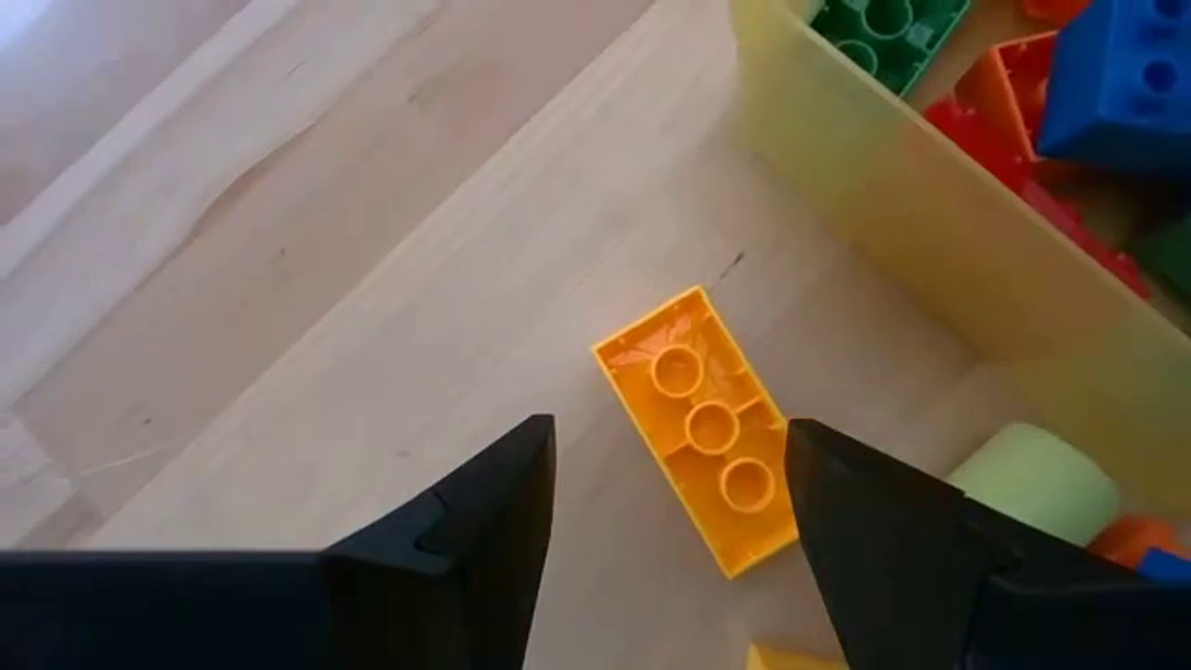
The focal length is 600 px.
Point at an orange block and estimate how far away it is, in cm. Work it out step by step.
Position in the image: (709, 419)
Edges: (647, 316), (784, 546)
Size in the image = sqrt((784 - 647)**2 + (546 - 316)**2) = 268 px
Physical size ~ 6.4 cm
Distance from the camera = focal length * physical size / size in the image = 600 * 6.4 / 268 = 14.3 cm
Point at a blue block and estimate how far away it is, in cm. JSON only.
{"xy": [1119, 95], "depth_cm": 12.5}
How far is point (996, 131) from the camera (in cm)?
15.0
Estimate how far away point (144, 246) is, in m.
0.18
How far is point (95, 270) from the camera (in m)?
0.18
